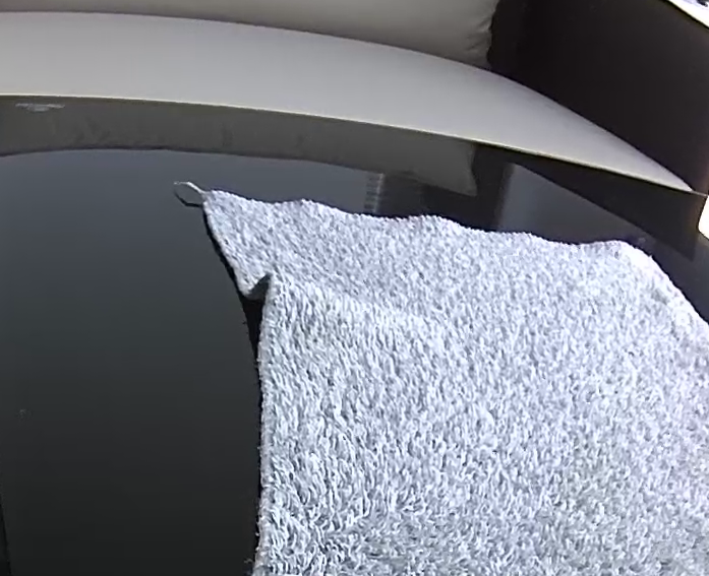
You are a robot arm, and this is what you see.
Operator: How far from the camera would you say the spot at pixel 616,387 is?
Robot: The camera is 0.309 m from the spot at pixel 616,387.
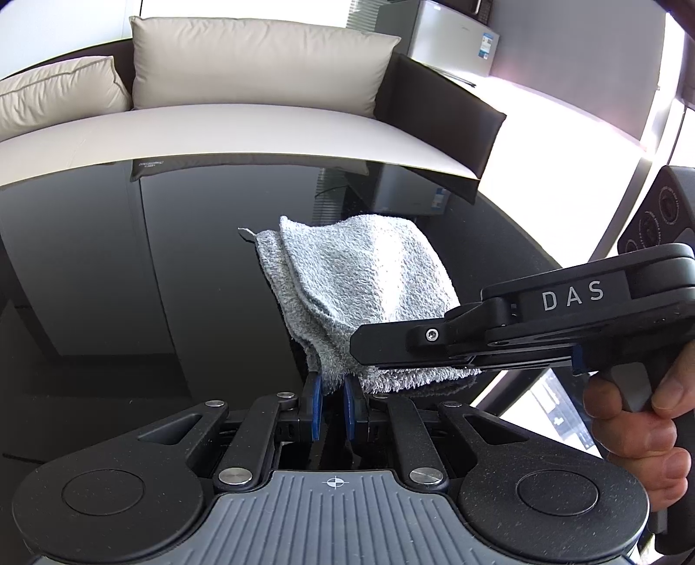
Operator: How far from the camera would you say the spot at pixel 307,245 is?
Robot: The camera is 0.237 m from the spot at pixel 307,245.
